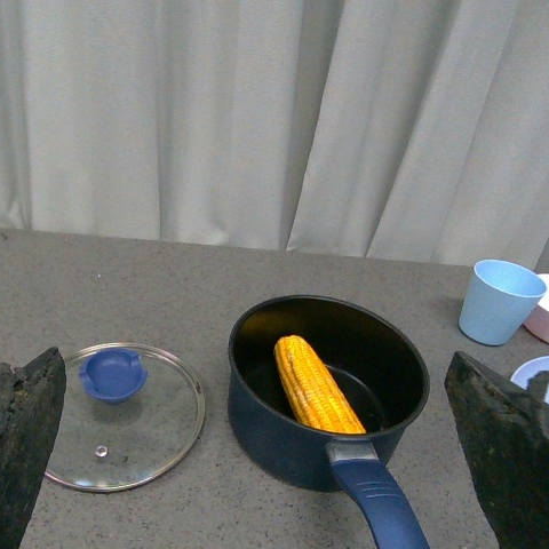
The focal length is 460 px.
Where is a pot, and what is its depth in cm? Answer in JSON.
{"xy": [379, 371], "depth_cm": 45.0}
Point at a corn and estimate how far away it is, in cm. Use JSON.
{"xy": [320, 406], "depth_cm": 38.2}
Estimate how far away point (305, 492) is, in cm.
37.6
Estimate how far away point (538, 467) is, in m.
0.073
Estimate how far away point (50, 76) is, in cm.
59.1
